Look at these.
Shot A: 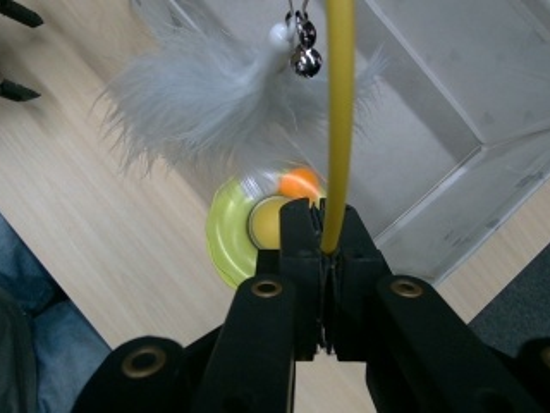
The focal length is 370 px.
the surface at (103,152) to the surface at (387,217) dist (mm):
374
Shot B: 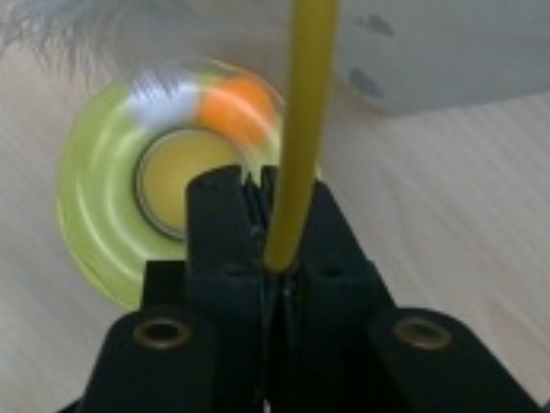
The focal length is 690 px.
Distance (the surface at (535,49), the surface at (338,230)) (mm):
133
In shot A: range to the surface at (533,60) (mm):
379
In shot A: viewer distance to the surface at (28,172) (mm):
465
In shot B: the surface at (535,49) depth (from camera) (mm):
202
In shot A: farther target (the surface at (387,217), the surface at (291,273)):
surface at (387,217)
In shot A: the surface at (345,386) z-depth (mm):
465
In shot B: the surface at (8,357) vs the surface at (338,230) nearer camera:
surface at (338,230)
